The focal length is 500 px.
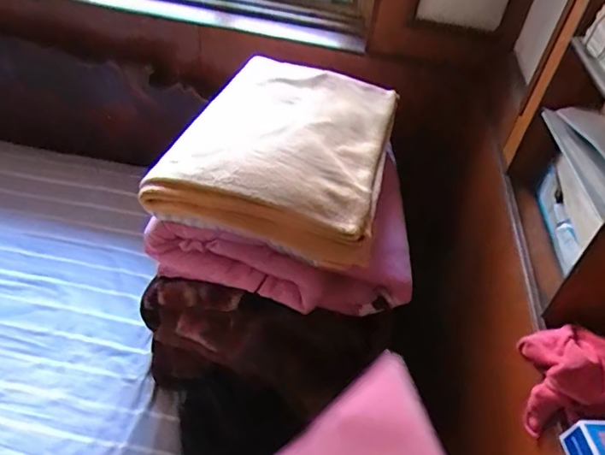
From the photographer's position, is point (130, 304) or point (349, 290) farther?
point (130, 304)

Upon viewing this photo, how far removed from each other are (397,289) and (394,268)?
0.134ft

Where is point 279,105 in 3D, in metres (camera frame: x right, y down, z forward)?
(-0.047, -0.242, 0.998)

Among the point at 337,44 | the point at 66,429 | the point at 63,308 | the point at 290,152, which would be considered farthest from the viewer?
the point at 337,44

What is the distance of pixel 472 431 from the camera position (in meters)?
0.798

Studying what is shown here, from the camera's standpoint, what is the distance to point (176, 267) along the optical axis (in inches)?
36.41

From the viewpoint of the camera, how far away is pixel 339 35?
138.6 cm

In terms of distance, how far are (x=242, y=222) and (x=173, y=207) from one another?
11.9cm

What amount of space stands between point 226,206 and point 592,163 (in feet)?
1.767

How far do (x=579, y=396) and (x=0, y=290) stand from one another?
3.993ft

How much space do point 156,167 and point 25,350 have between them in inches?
23.19

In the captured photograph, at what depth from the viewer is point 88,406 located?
1024mm

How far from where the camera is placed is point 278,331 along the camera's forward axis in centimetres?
95.6

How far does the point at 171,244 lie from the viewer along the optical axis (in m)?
0.892

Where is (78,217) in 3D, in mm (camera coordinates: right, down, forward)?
(-625, -27, 1403)

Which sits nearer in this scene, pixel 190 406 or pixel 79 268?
pixel 190 406

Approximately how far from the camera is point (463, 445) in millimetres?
794

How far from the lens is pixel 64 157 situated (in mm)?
1497

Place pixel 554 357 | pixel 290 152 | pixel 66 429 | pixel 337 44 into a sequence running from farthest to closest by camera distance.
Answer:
pixel 337 44 → pixel 66 429 → pixel 290 152 → pixel 554 357

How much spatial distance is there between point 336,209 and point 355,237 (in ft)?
0.178

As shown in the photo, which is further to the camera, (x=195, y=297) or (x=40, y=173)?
(x=40, y=173)

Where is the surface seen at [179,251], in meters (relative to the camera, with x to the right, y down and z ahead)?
(-0.219, 0.042, 0.899)

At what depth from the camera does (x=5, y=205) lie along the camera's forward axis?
4.737ft
